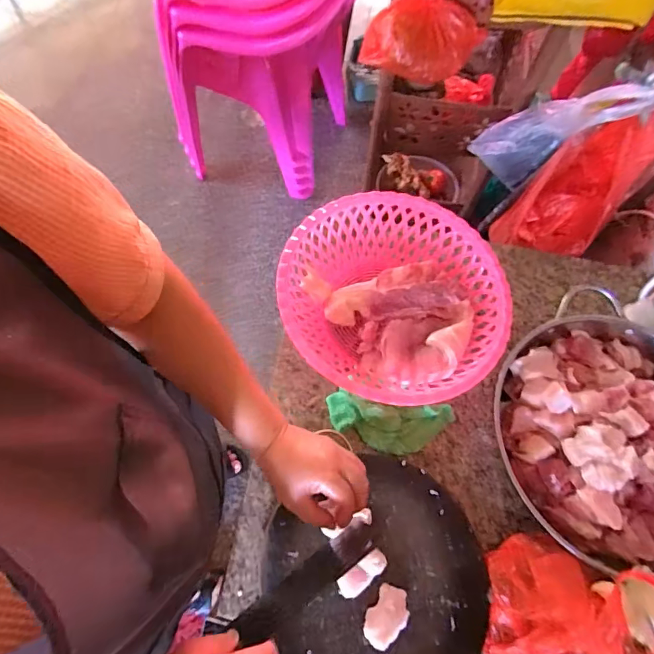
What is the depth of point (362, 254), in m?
0.570
